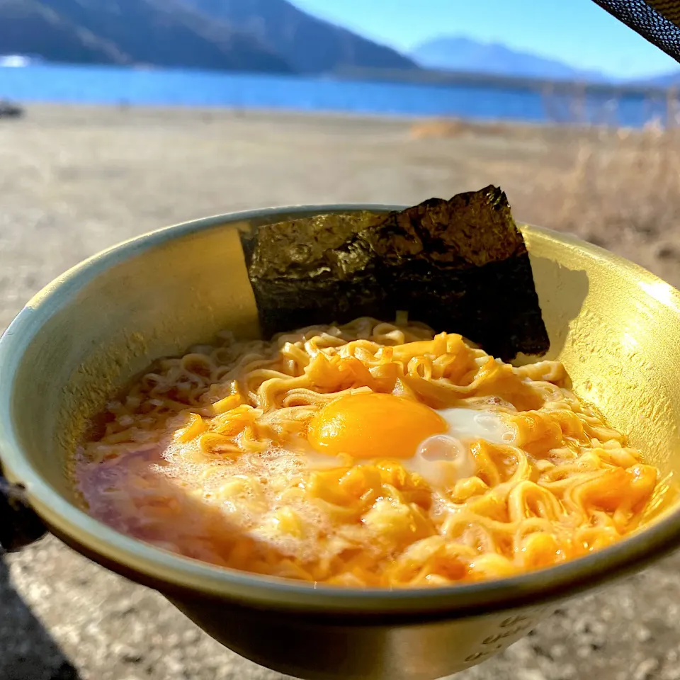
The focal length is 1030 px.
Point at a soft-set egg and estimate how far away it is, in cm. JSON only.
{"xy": [405, 433], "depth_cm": 26.3}
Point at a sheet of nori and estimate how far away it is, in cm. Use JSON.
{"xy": [405, 270], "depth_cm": 30.4}
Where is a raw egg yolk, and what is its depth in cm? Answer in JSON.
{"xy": [374, 426], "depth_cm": 26.2}
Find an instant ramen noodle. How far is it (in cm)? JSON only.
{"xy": [363, 462], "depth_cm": 25.7}
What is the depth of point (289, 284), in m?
0.301
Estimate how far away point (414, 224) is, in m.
0.296
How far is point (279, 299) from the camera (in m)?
0.303
